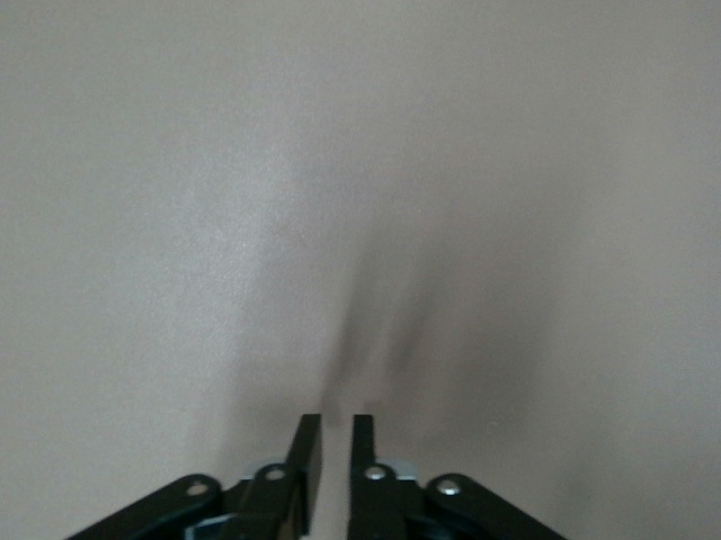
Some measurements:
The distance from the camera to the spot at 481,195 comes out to 17.6 centimetres.
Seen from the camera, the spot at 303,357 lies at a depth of 17.0 centimetres.
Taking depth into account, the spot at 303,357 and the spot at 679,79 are 19.5 centimetres apart.
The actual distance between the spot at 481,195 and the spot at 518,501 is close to 12.5 centimetres.
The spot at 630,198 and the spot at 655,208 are 1.2 centimetres apart.
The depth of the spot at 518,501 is 17.6 centimetres.
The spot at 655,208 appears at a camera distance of 18.1 centimetres.
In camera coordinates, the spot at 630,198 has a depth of 18.1 centimetres.
